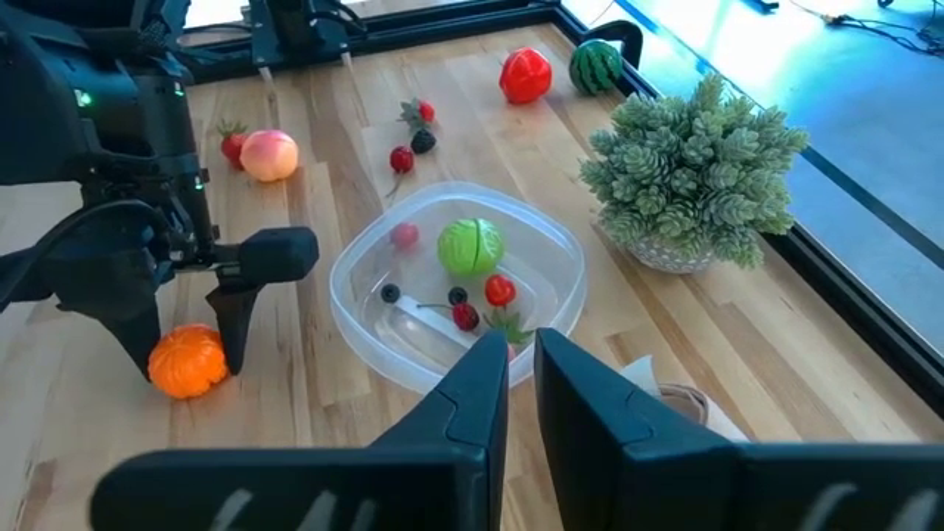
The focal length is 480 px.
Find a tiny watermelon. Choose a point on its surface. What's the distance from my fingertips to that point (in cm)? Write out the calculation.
Where the fingertips would meet: at (524, 350), depth ≈ 10.9 cm
Tiny watermelon: at (599, 67), depth ≈ 58.7 cm
Forward = object depth - fingertip depth = 58.7 - 10.9 = 47.8 cm
Right of the fingertips ≈ 13.8 cm
Down from the fingertips ≈ -26.4 cm
Distance = sqrt(forward^2 + right^2 + down^2) = sqrt(47.8^2 + 13.8^2 + (-26.4)^2) = 56.3 cm
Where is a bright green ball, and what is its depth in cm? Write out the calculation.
Location: (471, 245)
Opposite edges: (437, 249), (505, 249)
Span in pixels = 505 - 437 = 68 px
Physical span ≈ 5.5 cm
Distance from the camera = focal length * physical span / span in pixels = 480 * 5.5 / 68 = 38.8 cm
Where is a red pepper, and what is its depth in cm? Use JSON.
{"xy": [525, 77], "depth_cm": 56.2}
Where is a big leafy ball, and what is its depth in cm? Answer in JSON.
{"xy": [695, 174], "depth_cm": 34.7}
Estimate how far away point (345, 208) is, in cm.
46.4
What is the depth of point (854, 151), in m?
2.038
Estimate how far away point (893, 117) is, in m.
2.185
